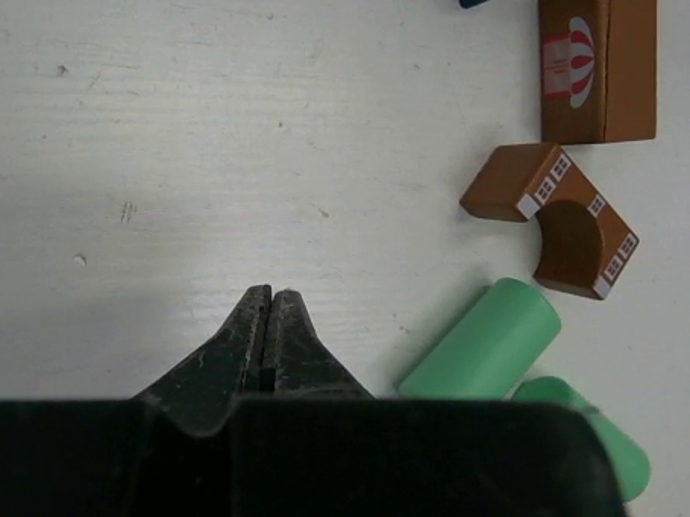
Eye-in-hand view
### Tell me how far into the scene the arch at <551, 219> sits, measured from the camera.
24.4 cm

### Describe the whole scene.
A dark gripper with its fingers together reaches over a scuffed white surface. On the right are green cylinders, a brown arch with white window markings, and a brown block with a red and white balloon picture. A small part of something dark blue shows at the top edge, and the left side of the surface is empty.

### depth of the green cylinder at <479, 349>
22.0 cm

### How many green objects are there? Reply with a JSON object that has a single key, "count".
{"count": 2}

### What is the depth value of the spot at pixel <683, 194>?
29.0 cm

